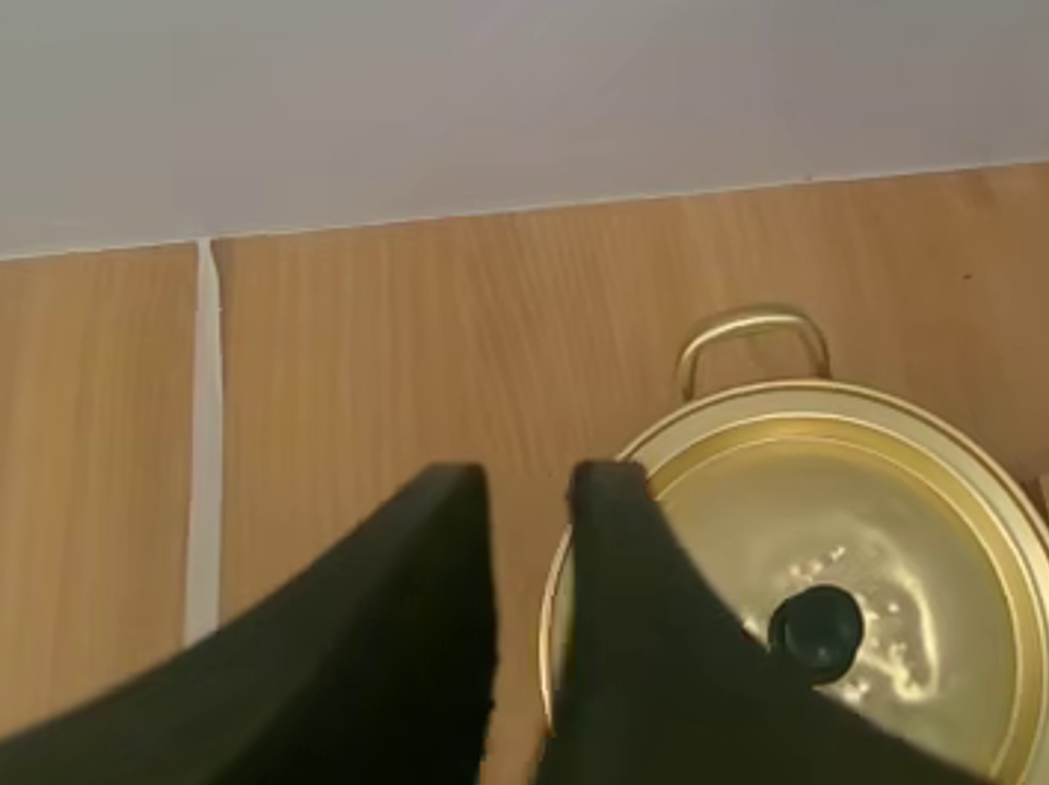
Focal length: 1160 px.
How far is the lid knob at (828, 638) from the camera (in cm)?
34.0
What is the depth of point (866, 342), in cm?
49.0
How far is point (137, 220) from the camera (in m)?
0.474
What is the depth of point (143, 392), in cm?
46.8
